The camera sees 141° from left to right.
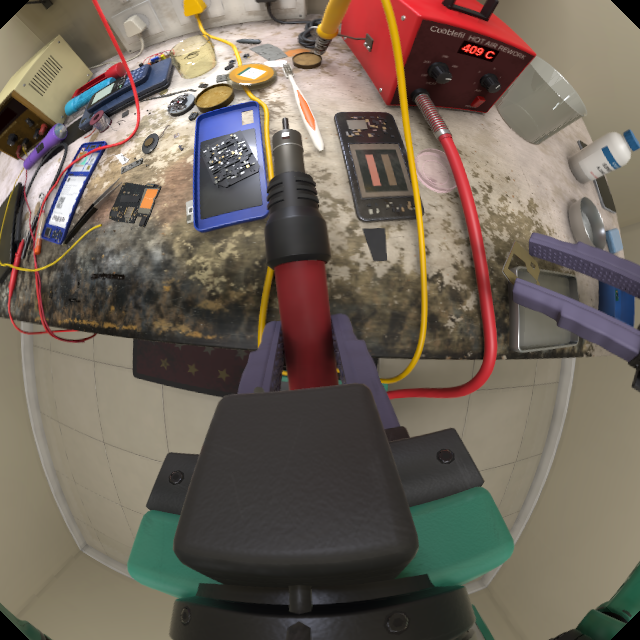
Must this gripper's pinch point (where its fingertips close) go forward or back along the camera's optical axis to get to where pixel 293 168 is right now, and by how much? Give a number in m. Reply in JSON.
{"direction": "back", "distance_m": 0.025}

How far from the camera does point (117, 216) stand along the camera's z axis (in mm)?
214

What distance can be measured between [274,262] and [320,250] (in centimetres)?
2.7

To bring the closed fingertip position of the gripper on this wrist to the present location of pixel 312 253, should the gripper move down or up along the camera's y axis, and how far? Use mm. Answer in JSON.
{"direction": "up", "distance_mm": 42}

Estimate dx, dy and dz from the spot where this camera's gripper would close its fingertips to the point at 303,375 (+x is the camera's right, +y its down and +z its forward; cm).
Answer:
(-0.1, 2.5, -2.5)

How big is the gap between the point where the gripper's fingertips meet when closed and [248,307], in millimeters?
78

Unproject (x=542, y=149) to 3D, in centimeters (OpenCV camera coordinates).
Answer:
(34.4, -26.3, 23.4)

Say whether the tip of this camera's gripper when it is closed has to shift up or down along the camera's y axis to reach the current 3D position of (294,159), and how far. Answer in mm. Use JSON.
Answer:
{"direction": "up", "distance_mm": 108}

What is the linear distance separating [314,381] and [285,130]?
6.38 inches

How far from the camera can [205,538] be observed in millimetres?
22

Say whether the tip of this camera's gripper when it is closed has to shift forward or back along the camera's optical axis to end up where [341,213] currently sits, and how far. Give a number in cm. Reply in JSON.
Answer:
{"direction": "forward", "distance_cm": 5.5}

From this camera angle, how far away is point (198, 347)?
3.157 feet

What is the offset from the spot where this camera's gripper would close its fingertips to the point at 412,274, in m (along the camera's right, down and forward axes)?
(0.093, -0.048, 0.057)

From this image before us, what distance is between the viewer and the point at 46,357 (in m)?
0.93

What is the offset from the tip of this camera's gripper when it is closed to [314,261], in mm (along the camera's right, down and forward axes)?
(5, -39, -25)

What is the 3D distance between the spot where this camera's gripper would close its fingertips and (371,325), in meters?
0.08

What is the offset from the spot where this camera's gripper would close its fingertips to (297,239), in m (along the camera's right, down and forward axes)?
(-0.004, -0.049, -0.033)

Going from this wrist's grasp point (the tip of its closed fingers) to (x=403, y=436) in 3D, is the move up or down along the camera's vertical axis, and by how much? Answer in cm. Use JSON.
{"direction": "down", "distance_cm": 2.9}

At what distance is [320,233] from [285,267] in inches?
1.09

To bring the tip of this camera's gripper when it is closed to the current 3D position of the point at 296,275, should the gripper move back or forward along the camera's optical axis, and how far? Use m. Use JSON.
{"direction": "back", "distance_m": 0.028}
